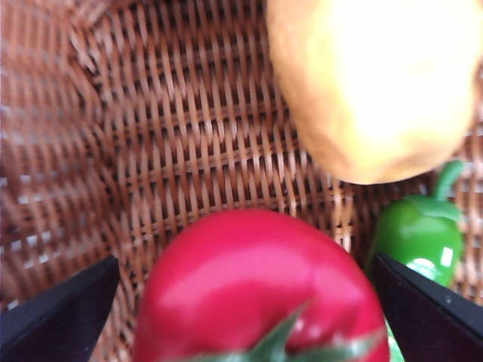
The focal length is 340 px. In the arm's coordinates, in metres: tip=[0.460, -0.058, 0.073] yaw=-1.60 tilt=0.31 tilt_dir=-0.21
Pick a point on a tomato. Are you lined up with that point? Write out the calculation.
Tomato: at (260, 290)
Where the gripper would land: (249, 263)
Offset right in the picture ≈ 0.000 m
Offset up in the picture ≈ 0.004 m
Picture right, in the arm's axes = (cos(yaw), sin(yaw)) = (cos(-1.60), sin(-1.60)) = (-0.029, -1.000)
Picture up, in the arm's axes = (-sin(yaw), cos(yaw)) = (1.000, -0.029)
Move = offset right × picture right + offset up × picture up = 0.000 × (-0.029, -1.000) + 0.004 × (1.000, -0.029) = (0.004, 0.000) m
New position = tip + move = (0.460, -0.058) + (0.004, 0.000) = (0.464, -0.058) m
Length of the move = √(0.004² + 0.000²) = 0.004 m
Lined up (within 0.02 m)? 0.004 < 0.02, so yes
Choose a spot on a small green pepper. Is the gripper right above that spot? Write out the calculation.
Small green pepper: at (419, 237)
Where the gripper would land: (249, 263)
Offset right in the picture ≈ 0.063 m
Offset up in the picture ≈ 0.009 m
Picture right, in the arm's axes = (cos(yaw), sin(yaw)) = (cos(-1.60), sin(-1.60)) = (-0.029, -1.000)
Picture up, in the arm's axes = (-sin(yaw), cos(yaw)) = (1.000, -0.029)
Move = offset right × picture right + offset up × picture up = 0.063 × (-0.029, -1.000) + 0.009 × (1.000, -0.029) = (0.007, -0.063) m
New position = tip + move = (0.460, -0.058) + (0.007, -0.063) = (0.467, -0.121) m
Length of the move = √(0.007² + (-0.063)²) = 0.063 m
Lined up (within 0.02 m)? 0.063 ≥ 0.02, so no
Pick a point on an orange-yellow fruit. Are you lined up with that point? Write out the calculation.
Orange-yellow fruit: at (374, 84)
Where the gripper would land: (249, 263)
Offset right in the picture ≈ 0.033 m
Offset up in the picture ≈ 0.058 m
Picture right, in the arm's axes = (cos(yaw), sin(yaw)) = (cos(-1.60), sin(-1.60)) = (-0.029, -1.000)
Picture up, in the arm's axes = (-sin(yaw), cos(yaw)) = (1.000, -0.029)
Move = offset right × picture right + offset up × picture up = 0.033 × (-0.029, -1.000) + 0.058 × (1.000, -0.029) = (0.057, -0.035) m
New position = tip + move = (0.460, -0.058) + (0.057, -0.035) = (0.517, -0.093) m
Length of the move = √(0.057² + (-0.035)²) = 0.067 m
Lined up (within 0.02 m)? 0.067 ≥ 0.02, so no
